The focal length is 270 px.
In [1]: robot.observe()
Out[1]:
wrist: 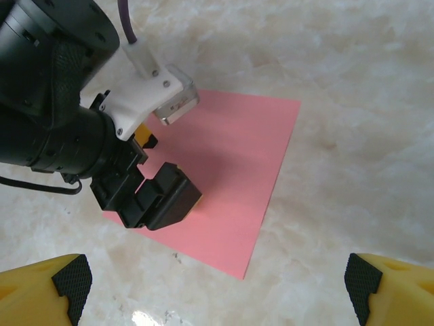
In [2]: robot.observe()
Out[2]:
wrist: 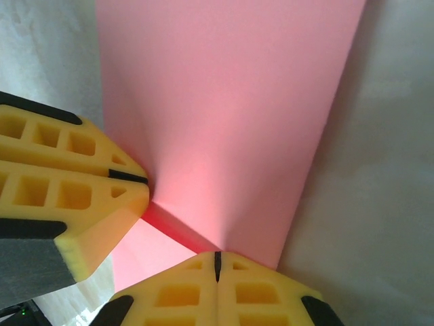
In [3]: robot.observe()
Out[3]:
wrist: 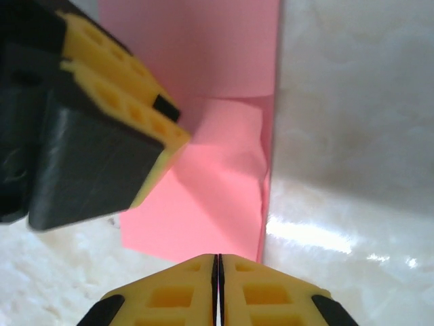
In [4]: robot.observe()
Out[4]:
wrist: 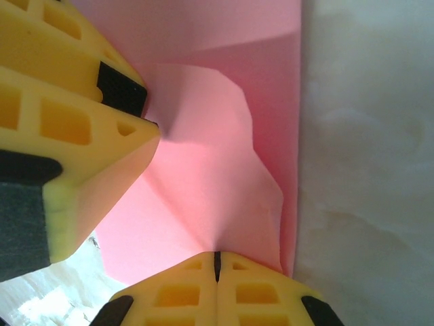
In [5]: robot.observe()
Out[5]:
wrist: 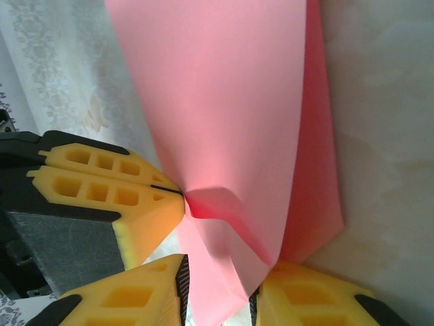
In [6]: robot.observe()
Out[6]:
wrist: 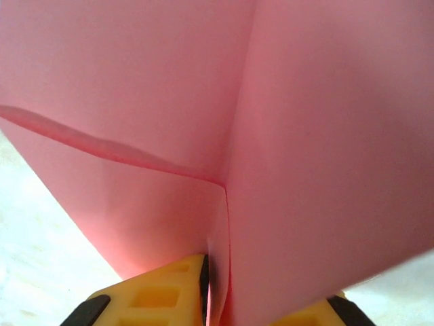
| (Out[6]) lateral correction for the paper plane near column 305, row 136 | right |
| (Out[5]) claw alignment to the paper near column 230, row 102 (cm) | right by 0.4 and up by 5.4 |
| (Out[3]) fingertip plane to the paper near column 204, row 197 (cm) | 5.5 |
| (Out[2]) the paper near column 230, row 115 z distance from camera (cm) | 7.8 |
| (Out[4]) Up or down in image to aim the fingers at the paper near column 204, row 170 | up |
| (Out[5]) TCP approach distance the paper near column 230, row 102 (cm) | 1.6 |
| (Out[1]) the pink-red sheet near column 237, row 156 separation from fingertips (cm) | 21.2 |
